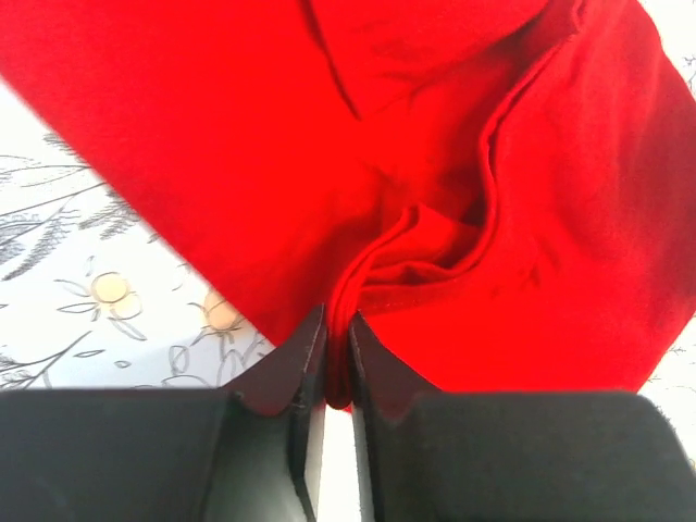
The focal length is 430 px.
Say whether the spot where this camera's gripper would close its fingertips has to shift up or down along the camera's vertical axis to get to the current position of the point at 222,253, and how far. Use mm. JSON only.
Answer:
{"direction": "up", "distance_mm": 22}

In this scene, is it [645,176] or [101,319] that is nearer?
[101,319]

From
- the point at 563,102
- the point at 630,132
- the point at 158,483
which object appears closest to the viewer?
the point at 158,483

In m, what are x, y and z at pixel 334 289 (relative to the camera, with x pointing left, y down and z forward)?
(0.002, 0.009, 0.150)

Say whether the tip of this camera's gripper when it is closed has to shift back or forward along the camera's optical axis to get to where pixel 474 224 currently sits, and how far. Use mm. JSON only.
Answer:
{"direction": "forward", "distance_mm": 24}

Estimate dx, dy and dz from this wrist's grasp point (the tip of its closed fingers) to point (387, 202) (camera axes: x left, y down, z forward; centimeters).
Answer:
(-2.0, -4.2, 1.4)

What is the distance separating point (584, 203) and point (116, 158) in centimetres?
19.4

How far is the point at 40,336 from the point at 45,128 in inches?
2.51

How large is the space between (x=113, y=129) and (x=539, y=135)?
0.165 metres

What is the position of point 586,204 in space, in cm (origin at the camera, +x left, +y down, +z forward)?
(-11.5, -2.8, 19.6)

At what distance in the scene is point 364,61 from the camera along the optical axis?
152mm

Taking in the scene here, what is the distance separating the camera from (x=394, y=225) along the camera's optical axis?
159 mm

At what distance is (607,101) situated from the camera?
194 millimetres

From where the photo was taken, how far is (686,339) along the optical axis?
0.263 m

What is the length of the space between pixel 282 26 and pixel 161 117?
0.171 feet

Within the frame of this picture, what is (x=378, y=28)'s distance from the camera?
0.150 m

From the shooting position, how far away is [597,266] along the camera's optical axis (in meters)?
0.210

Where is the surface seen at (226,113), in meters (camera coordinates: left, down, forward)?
(0.038, -0.051, 0.143)

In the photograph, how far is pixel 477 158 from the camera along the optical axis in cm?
16.8

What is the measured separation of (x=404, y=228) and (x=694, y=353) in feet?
0.784

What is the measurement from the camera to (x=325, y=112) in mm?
154

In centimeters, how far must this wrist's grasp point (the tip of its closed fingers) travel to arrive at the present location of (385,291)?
2.2

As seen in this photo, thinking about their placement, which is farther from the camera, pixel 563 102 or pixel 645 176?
pixel 645 176

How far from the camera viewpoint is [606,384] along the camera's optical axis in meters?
0.226

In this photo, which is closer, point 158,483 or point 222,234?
point 158,483

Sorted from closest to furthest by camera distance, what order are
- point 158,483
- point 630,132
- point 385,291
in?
point 158,483, point 385,291, point 630,132

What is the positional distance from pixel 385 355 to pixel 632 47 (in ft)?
0.666
